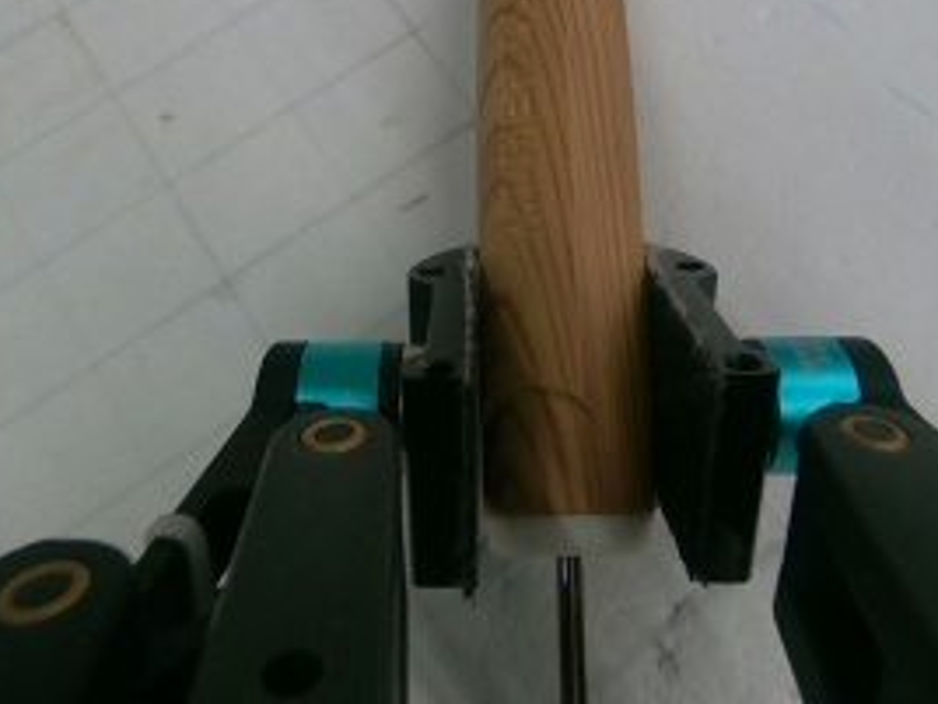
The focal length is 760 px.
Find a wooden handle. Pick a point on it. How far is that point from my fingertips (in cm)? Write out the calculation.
Where the fingertips would meet: at (536, 326), depth ≈ 11.2 cm
Wooden handle: at (565, 464), depth ≈ 7.9 cm
Ahead = object depth - fingertip depth = 7.9 - 11.2 = -3.3 cm
Right of the fingertips ≈ 0.0 cm
Down from the fingertips ≈ 1.2 cm
Total distance = √(ahead² + right² + down²) = √((-3.3)² + 0.0² + 1.2²) = 3.5 cm
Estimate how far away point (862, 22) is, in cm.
12.6
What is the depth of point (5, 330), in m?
0.118
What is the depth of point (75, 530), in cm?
11.1
